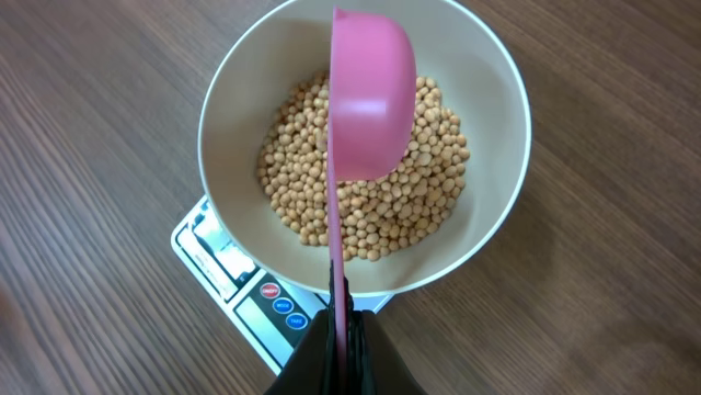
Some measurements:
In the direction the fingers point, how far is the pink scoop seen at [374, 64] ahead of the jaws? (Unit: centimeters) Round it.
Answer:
around 4 centimeters
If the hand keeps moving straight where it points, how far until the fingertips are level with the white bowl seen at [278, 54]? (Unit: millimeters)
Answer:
around 161 millimeters
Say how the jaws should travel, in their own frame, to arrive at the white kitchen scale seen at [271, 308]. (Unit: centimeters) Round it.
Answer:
5 centimeters to the left / 10 centimeters down / 12 centimeters forward
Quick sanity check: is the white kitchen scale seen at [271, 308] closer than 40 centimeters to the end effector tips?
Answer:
yes
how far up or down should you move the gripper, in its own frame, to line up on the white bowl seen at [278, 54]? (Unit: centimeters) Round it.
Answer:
6 centimeters up
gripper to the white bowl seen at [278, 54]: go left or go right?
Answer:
left
